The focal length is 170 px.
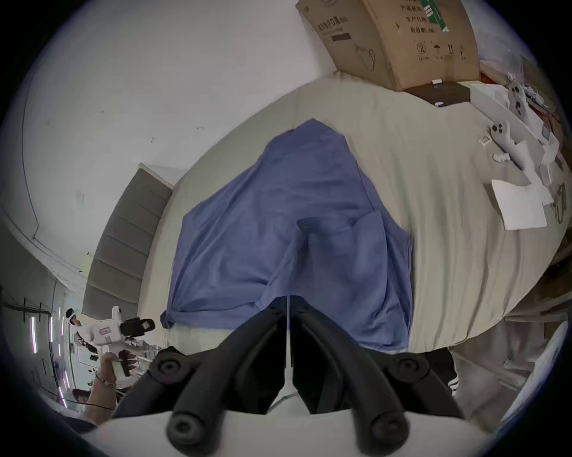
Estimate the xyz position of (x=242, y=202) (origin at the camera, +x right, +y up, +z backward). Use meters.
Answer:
(-0.110, 0.067, -0.420)

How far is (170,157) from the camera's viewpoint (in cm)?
101.9

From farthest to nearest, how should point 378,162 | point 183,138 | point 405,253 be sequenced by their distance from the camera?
point 183,138 > point 378,162 > point 405,253

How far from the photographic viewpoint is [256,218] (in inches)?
14.46

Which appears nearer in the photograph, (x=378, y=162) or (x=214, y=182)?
(x=378, y=162)

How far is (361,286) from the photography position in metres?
0.199

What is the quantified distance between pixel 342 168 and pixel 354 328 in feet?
0.913

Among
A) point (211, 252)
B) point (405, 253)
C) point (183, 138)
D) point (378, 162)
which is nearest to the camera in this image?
point (405, 253)

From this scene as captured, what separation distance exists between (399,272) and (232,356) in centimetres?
21.1

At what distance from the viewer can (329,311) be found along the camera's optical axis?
205 millimetres

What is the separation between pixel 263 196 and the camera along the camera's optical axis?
0.390 metres

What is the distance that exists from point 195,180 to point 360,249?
3.008ft

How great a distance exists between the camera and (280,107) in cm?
69.2

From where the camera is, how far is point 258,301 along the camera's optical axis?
276mm

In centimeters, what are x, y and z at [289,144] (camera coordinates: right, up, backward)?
(1.0, 22.7, -42.0)

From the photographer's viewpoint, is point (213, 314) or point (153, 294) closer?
point (213, 314)

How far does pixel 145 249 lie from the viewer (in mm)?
847

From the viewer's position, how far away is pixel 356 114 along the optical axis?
370 millimetres

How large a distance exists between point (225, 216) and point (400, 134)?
1.550 feet

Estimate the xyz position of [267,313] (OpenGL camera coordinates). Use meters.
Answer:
(-0.010, -0.047, -0.085)

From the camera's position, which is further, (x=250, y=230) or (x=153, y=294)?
(x=153, y=294)

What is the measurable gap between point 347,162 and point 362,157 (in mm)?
33

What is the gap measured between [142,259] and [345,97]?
134.0 centimetres
